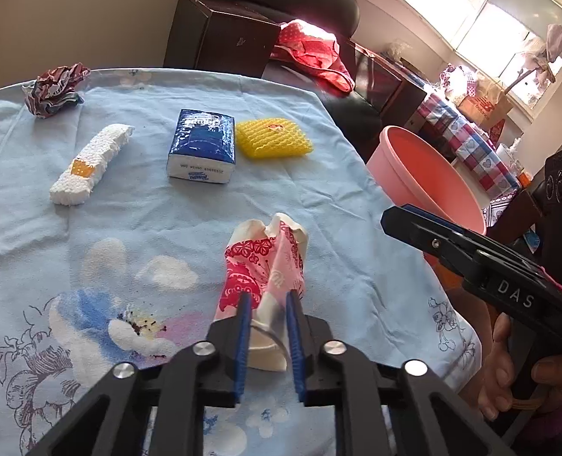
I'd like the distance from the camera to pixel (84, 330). 0.107 m.
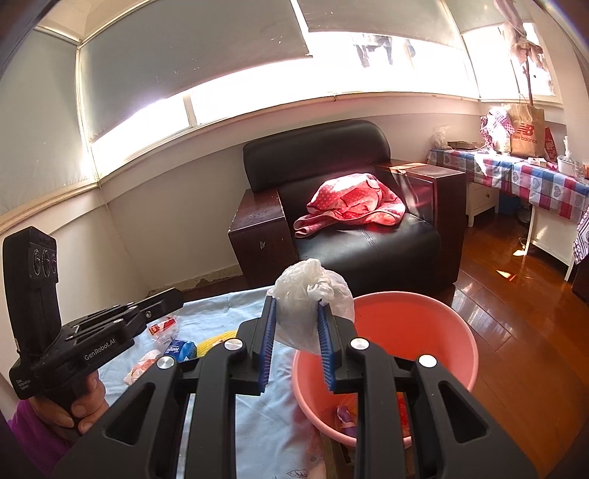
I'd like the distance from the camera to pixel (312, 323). 0.108 m.
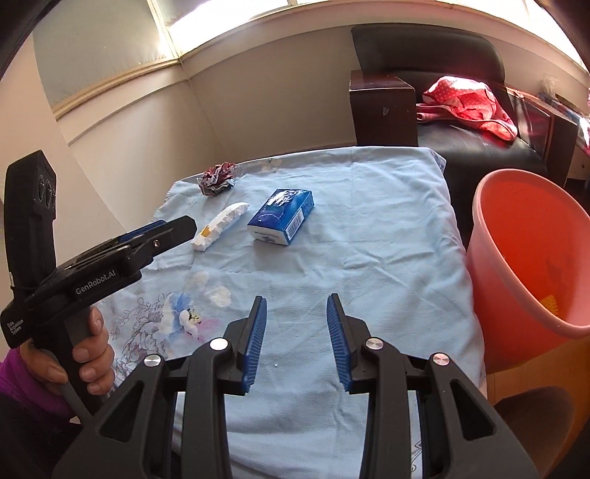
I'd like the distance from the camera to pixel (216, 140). 1.353 m.
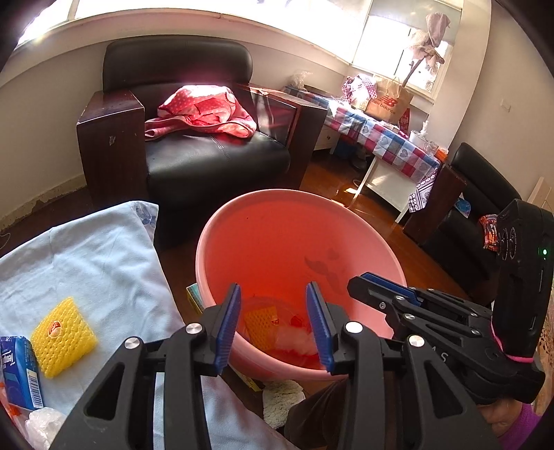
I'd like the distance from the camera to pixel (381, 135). 1.103 m.
